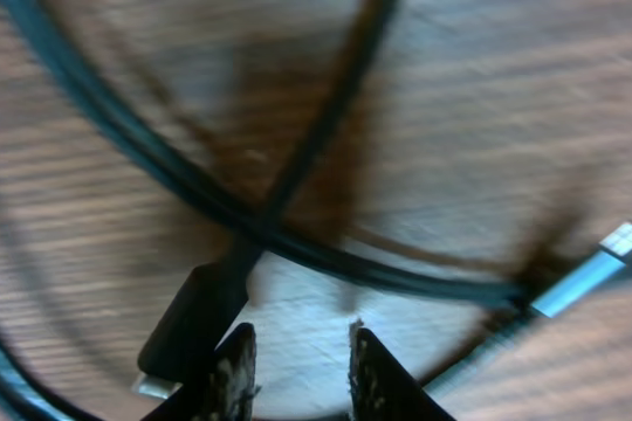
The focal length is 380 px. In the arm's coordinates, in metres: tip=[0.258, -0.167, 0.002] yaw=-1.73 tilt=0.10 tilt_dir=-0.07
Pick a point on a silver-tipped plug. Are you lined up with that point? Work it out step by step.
Silver-tipped plug: at (611, 260)
Spot straight below the gripper: (306, 316)
Offset right in the image ~ 0.079 m
Offset up in the image ~ 0.020 m
Image right, in the arm's axes = (cos(yaw), sin(yaw)) = (cos(-1.73), sin(-1.73)) = (-0.159, -0.987)
Image up, in the arm's axes = (-sin(yaw), cos(yaw)) = (0.987, -0.159)
Move = offset right * image right + offset up * image up = 0.079 * (-0.159, -0.987) + 0.020 * (0.987, -0.159) = (0.007, -0.081) m
New position = tip + move = (0.258, -0.167) + (0.007, -0.081) = (0.265, -0.248) m
Length of the move = sqrt(0.007**2 + (-0.081)**2) = 0.081 m
Lined up (within 0.02 m)? 0.081 >= 0.02, so no
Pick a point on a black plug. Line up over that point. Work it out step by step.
Black plug: at (193, 322)
Spot straight below the gripper: (306, 316)
Offset right in the image ~ -0.026 m
Offset up in the image ~ 0.010 m
Image right, in the arm's axes = (cos(yaw), sin(yaw)) = (cos(-1.73), sin(-1.73)) = (-0.159, -0.987)
Image up, in the arm's axes = (-sin(yaw), cos(yaw)) = (0.987, -0.159)
Move = offset right * image right + offset up * image up = -0.026 * (-0.159, -0.987) + 0.010 * (0.987, -0.159) = (0.014, 0.024) m
New position = tip + move = (0.258, -0.167) + (0.014, 0.024) = (0.272, -0.143) m
Length of the move = sqrt(0.014**2 + 0.024**2) = 0.028 m
Already lined up (within 0.02 m)? 0.028 >= 0.02, so no
